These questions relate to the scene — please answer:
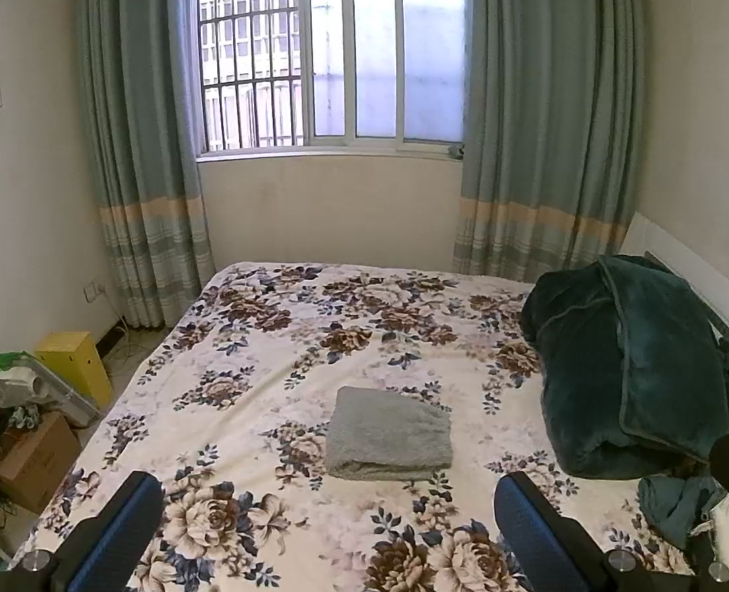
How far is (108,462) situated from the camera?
909 mm

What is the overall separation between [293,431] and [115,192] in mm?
1818

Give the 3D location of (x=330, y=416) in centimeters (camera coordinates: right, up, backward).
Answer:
(-8.8, -31.6, -102.5)

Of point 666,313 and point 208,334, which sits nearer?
point 666,313

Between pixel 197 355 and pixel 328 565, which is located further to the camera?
pixel 197 355

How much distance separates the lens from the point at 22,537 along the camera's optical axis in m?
1.00

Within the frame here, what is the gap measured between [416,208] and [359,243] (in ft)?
1.19

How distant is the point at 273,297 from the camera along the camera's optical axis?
1722 mm

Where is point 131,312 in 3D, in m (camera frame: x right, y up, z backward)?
(-1.494, -0.069, -2.300)

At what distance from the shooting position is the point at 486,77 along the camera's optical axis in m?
1.65

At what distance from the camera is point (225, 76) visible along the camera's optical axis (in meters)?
2.06

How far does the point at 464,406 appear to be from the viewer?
117.3 centimetres

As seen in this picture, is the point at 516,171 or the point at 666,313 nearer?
the point at 666,313

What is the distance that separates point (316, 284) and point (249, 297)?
12.06 inches

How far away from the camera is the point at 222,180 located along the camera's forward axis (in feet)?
6.82

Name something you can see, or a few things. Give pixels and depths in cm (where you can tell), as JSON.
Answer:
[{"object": "curtained window", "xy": [329, 40]}, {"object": "dark green blanket", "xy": [632, 371], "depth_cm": 89.9}, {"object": "floral bedspread", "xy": [297, 330], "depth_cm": 149.4}]

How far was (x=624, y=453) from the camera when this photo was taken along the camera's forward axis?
2.912 feet

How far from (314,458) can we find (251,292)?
39.12 inches
